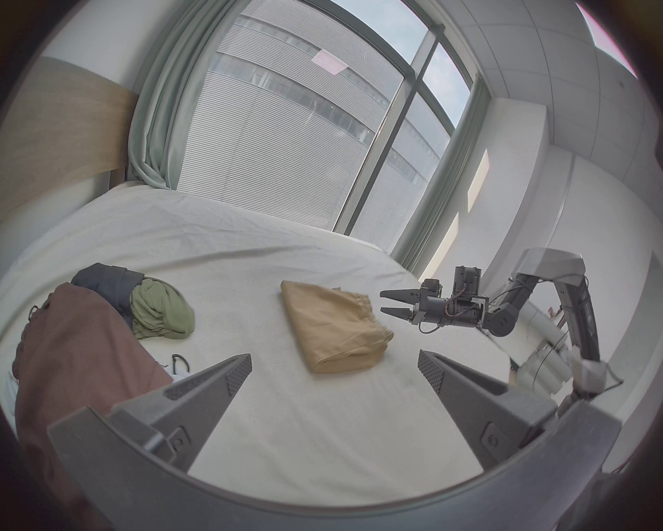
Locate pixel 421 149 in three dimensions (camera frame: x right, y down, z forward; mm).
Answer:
(871, -1129, 1433)

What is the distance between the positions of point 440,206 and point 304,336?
208.7 centimetres

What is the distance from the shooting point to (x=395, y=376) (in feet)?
1.20

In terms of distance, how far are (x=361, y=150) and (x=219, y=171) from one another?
1.10 m

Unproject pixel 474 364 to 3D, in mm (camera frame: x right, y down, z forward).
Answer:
(554, 382, 516)

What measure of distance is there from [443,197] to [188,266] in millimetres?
2249

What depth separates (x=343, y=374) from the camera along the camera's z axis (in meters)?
0.32

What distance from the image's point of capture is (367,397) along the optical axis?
293 millimetres

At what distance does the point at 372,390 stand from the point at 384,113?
1838 mm

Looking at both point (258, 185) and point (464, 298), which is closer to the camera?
point (464, 298)

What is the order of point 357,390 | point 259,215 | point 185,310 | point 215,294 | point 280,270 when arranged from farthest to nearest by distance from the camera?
point 259,215, point 280,270, point 215,294, point 357,390, point 185,310

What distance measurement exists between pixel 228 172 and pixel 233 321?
1.08 m

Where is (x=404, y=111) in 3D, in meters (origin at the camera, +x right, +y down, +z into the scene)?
(0.616, -1.291, 1.137)

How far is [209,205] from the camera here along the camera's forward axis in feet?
2.65

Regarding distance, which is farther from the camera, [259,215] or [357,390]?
[259,215]

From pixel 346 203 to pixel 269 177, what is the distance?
0.70 meters

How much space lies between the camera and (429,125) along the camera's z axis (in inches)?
52.53

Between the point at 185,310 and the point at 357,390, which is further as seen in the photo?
the point at 357,390

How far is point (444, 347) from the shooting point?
0.55m

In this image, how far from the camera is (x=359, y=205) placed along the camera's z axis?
146.5 centimetres

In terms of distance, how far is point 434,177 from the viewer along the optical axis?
161.1 centimetres

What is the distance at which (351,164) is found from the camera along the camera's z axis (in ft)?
4.45

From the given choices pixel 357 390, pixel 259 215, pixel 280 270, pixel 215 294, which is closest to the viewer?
pixel 357 390
